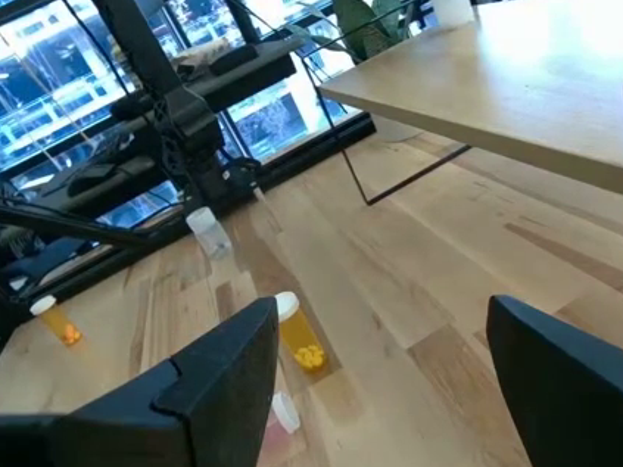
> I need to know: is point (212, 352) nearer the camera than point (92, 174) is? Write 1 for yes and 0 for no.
1
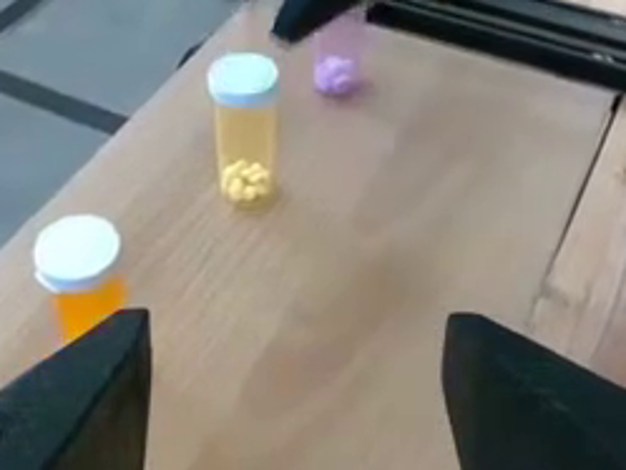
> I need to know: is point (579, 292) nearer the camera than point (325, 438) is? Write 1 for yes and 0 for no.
0
